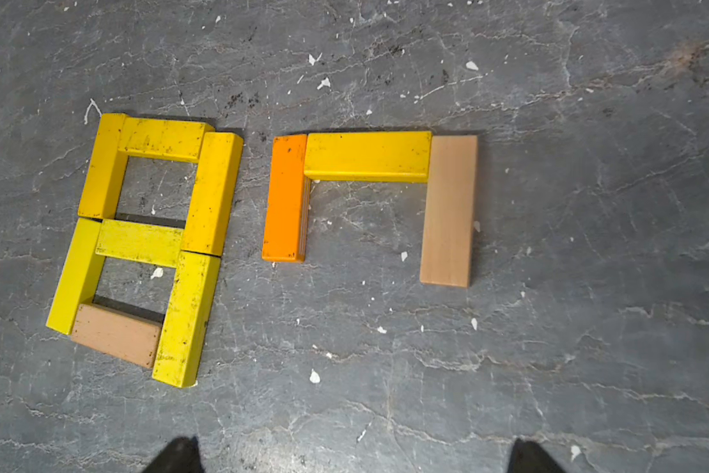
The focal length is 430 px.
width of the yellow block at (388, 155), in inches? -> Probably around 1.3 in.
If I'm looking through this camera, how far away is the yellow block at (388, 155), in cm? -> About 29.1 cm from the camera.
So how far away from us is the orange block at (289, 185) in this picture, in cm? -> Around 31.2 cm.
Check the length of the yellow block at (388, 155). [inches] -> I'd say 3.5 in.
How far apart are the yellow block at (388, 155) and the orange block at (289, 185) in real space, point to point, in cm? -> Roughly 7.5 cm in a straight line.
